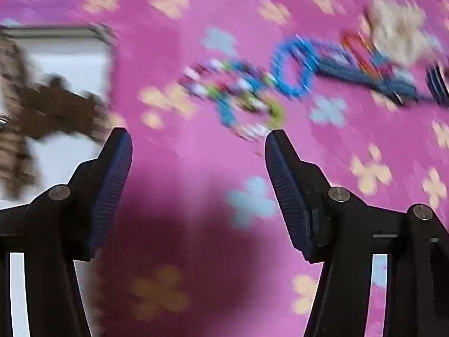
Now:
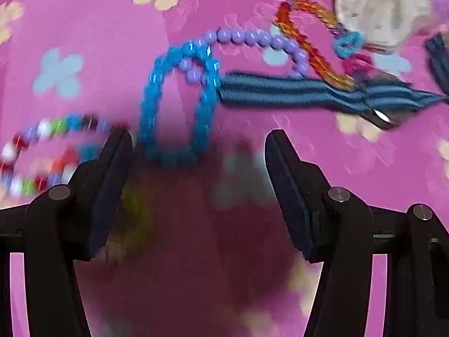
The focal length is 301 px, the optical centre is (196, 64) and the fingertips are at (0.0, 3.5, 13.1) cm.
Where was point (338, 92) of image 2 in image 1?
[375, 80]
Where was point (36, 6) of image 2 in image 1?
[197, 3]
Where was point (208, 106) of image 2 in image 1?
[311, 71]
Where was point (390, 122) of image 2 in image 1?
[402, 103]
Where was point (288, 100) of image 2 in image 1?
[349, 77]
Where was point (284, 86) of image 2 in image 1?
[347, 72]
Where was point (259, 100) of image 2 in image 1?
[336, 75]
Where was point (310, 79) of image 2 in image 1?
[360, 72]
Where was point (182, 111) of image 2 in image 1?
[294, 73]
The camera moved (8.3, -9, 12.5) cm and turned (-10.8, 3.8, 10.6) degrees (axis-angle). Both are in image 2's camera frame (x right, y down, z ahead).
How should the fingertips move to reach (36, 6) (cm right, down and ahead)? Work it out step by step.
In image 1: (197, 3)
Lens distortion: too large to triangulate
Depth ≈ 20.8 cm
Right of the camera ≈ -12.5 cm
Down from the camera ≈ -4.5 cm
Offset = (right, down, depth) - fingertips = (-12.5, -4.5, 20.8) - (0.0, 3.5, 13.1) = (-12.5, -8.0, 7.7) cm
Between the fingers? no
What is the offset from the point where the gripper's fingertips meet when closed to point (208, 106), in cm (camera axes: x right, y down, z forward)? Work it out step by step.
In image 1: (311, 71)
Lens distortion: small
Without the rotation = (311, 71) rotated by (10.8, -3.8, -10.6) degrees = (285, -5)
Parallax in y = -5 - 106 = -111 px
Pixels from centre = -5 - 64 = -69 px
Depth = (focal length × move down - pixels from centre × move ahead) / parallax = (301 × (-9) - (-69) × 12.5) / (-111) = (-2709 - (-862.5)) / (-111) = -1846.5 / (-111) = 16.6 cm
Right of the camera = (x - centre x) × depth / focal length = (208 - 196) × 16.6 / 301 = 0.7 cm
Down from the camera = (y - centre y) × depth / focal length = (106 - 64) × 16.6 / 301 = 2.3 cm
Offset = (right, down, depth) - fingertips = (0.7, 2.3, 16.6) - (0.0, 3.5, 13.1) = (0.7, -1.2, 3.5) cm
Between the fingers? no
